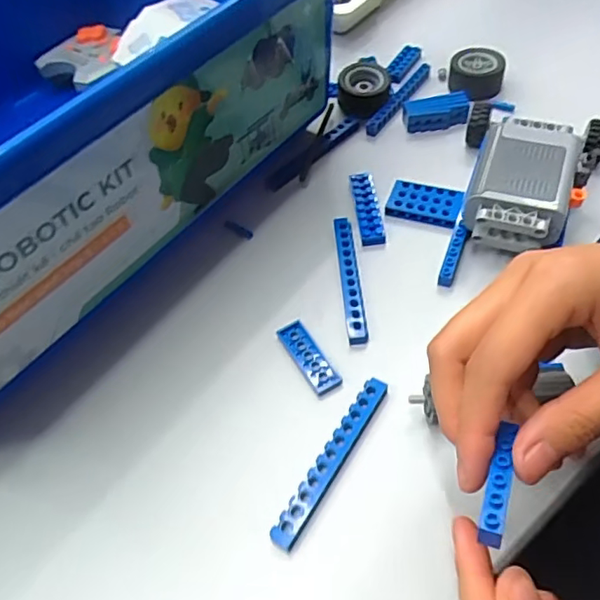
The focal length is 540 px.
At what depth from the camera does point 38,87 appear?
0.454m

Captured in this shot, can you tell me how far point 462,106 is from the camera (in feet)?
1.341

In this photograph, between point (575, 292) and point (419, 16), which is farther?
point (419, 16)

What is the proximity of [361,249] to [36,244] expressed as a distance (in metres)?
0.192

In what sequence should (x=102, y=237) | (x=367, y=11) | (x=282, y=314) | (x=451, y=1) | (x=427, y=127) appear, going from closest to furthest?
1. (x=102, y=237)
2. (x=282, y=314)
3. (x=427, y=127)
4. (x=367, y=11)
5. (x=451, y=1)

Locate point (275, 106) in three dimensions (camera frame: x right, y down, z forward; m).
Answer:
(-0.016, -0.129, 0.360)

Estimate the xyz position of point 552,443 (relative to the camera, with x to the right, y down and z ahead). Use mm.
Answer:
(91, 51, 194)

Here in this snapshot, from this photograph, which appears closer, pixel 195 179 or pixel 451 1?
pixel 195 179

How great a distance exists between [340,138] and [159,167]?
6.58 inches

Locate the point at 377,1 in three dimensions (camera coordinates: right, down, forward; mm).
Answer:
(77, -297, 538)

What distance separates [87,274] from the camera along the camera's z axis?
293 millimetres

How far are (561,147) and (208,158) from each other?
214 mm

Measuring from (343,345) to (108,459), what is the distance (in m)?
0.143

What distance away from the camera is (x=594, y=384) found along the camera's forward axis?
7.73 inches

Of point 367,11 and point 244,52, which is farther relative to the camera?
point 367,11

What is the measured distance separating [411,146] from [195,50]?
20.5 centimetres

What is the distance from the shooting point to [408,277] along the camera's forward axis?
0.338m

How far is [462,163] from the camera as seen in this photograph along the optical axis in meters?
0.390

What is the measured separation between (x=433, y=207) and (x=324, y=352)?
0.128 m

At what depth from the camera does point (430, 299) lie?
1.069 feet

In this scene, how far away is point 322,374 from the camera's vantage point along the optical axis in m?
0.297

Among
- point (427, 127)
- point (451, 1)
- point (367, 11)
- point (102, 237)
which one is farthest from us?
point (451, 1)

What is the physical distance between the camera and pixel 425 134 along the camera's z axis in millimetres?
417
